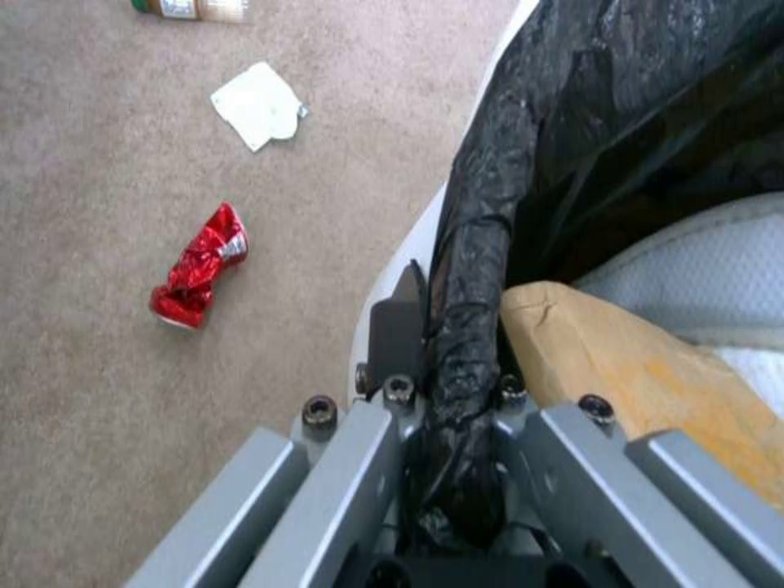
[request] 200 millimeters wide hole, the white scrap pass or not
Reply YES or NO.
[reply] YES
